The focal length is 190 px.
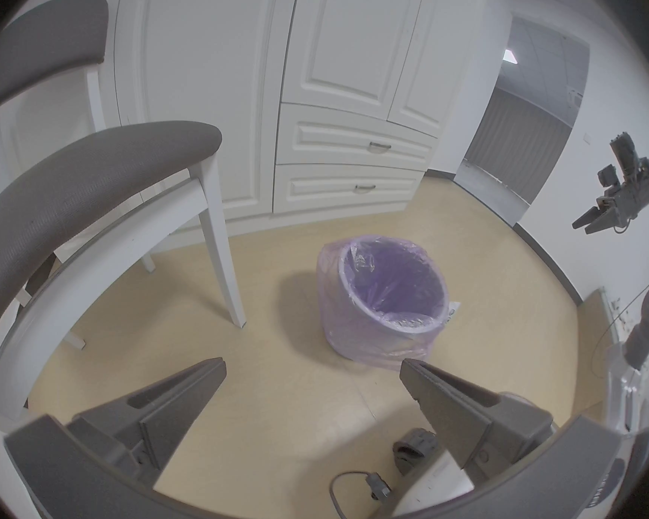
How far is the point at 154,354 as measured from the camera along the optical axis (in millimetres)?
337

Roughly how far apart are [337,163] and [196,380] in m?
0.717

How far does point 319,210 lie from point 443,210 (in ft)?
3.467

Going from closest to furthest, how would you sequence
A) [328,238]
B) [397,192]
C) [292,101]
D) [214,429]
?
[214,429] → [292,101] → [328,238] → [397,192]

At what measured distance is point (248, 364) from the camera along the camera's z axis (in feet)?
1.285

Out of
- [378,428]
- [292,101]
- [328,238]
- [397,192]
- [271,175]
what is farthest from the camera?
[397,192]

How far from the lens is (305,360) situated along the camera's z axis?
431 millimetres

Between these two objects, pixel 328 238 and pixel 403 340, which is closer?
pixel 403 340

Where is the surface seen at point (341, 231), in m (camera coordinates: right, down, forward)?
(0.071, -0.118, 0.820)

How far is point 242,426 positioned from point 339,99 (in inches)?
34.22

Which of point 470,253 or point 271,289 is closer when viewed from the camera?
point 271,289

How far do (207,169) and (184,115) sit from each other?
1.133 feet

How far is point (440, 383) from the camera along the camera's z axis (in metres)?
0.060

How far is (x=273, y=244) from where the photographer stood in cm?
68.4

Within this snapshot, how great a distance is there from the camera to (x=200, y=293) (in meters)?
0.485

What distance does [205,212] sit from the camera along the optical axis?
0.704 ft

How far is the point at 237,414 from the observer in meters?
0.312

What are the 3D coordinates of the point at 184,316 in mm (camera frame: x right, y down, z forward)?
(-371, 150, 426)

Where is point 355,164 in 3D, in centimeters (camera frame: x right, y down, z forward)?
(11.9, -36.0, 69.3)

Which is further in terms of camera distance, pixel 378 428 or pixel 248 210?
pixel 248 210

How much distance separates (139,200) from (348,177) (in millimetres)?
710

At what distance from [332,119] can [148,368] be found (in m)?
0.845

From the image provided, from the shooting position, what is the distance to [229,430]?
0.283m
